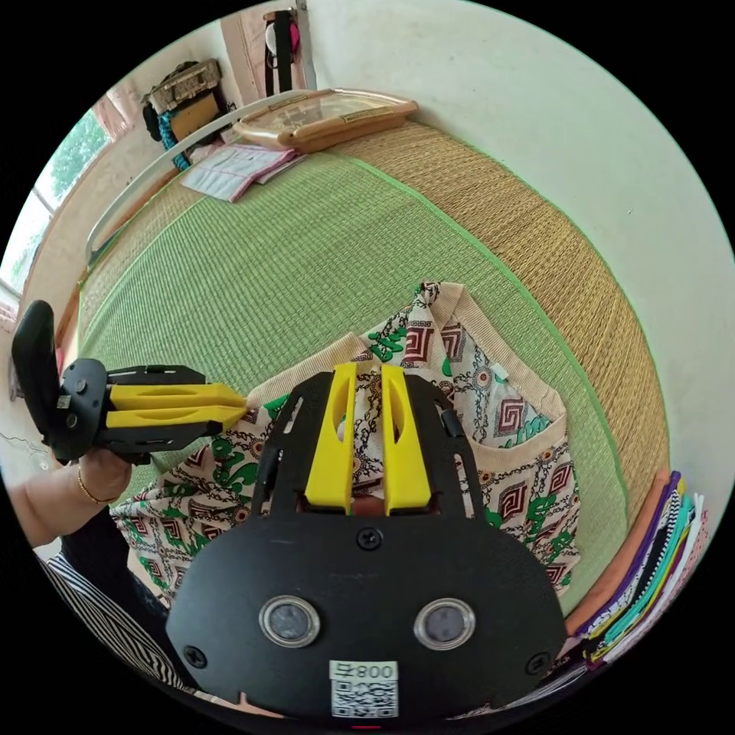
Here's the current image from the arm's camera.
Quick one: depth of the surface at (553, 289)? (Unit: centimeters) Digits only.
24.2

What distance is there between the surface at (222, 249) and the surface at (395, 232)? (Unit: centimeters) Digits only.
28.6

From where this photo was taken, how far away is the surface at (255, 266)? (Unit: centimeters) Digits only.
26.5

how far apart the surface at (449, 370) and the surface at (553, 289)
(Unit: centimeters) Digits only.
22.8

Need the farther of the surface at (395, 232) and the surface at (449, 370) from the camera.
surface at (395, 232)

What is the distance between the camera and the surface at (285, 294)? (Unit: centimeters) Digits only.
25.5

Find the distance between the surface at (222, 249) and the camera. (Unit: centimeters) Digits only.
27.7

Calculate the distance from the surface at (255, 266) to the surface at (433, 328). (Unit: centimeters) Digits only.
26.4

